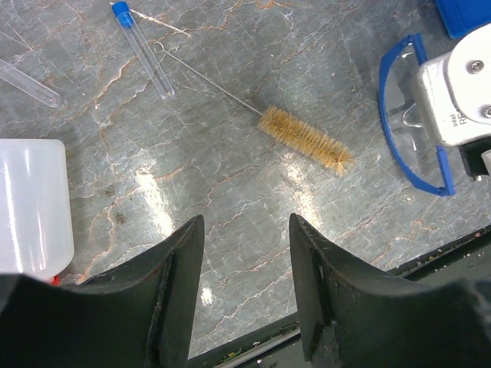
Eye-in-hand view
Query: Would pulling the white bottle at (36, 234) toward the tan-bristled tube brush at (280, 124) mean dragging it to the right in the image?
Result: Yes
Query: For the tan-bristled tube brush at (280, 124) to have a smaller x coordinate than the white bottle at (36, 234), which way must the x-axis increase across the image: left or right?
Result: Left
